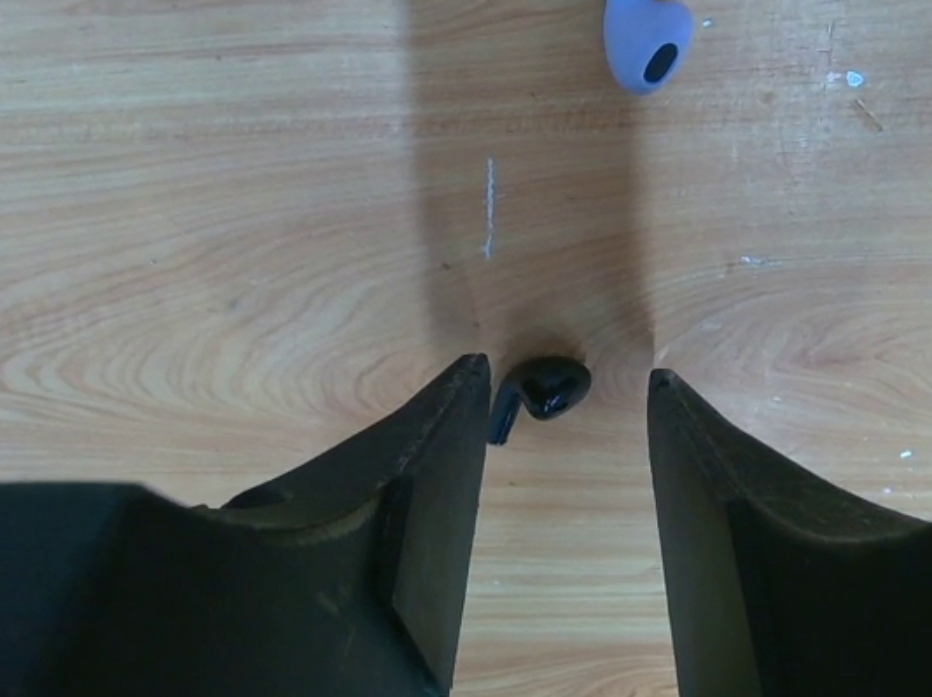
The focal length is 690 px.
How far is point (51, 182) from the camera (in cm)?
13.3
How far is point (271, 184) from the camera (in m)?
0.133
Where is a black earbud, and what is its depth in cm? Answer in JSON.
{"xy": [549, 385], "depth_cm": 15.2}
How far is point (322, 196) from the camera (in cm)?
13.4
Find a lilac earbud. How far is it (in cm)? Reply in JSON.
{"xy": [647, 32], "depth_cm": 10.3}
